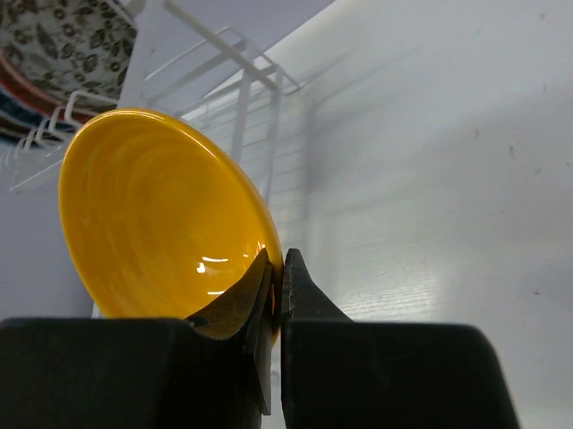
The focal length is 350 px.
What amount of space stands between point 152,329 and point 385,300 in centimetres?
34.2

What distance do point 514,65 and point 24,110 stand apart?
1.448 feet

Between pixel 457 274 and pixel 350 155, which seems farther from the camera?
pixel 350 155

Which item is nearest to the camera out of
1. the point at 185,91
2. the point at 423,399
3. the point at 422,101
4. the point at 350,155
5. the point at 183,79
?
the point at 423,399

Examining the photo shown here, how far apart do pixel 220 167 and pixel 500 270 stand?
10.56 inches

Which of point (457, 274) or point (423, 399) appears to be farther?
point (457, 274)

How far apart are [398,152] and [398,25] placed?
173 mm

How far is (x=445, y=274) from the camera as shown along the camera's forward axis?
320mm

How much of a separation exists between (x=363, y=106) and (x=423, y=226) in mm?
174

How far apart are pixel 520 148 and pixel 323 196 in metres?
0.21

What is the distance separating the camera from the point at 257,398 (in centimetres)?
7.5

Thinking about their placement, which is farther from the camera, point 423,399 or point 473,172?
point 473,172

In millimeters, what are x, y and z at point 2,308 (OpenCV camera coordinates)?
(-584, 193, 697)

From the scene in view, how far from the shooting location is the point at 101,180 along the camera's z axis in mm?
179

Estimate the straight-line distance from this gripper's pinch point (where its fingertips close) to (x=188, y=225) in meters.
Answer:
0.07

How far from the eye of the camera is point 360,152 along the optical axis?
1.374 ft

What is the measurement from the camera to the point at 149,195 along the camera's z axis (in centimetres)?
19.0

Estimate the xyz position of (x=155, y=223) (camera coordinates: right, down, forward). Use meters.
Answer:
(-0.077, 0.006, 0.195)

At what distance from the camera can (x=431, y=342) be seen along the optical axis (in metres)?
0.03

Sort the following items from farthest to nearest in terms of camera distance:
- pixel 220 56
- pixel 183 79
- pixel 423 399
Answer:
pixel 183 79 > pixel 220 56 > pixel 423 399

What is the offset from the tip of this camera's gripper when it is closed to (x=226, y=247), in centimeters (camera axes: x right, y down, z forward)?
(-3.0, 0.0, 3.7)

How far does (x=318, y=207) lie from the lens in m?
0.44

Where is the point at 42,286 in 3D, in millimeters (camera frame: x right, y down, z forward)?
(-548, 161, 759)

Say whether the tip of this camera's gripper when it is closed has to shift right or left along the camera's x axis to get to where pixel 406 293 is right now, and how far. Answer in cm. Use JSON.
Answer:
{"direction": "right", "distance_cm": 11.4}

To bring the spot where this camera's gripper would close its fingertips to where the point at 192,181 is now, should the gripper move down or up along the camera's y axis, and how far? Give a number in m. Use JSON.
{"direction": "up", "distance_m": 0.035}

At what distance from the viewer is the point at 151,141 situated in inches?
6.53

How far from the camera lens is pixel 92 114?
0.950ft
